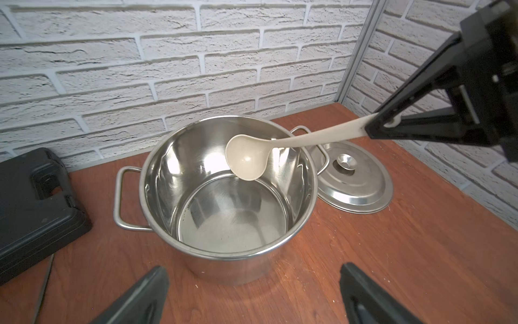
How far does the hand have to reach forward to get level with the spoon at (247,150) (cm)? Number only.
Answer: 24.6
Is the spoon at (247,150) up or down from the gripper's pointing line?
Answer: down
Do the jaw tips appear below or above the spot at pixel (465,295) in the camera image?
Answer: above
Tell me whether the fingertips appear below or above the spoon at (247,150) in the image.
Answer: below
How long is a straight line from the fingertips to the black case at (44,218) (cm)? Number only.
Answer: 42.5
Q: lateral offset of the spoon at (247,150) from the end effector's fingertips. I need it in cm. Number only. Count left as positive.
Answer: 1.5
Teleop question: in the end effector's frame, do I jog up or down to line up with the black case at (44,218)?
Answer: down
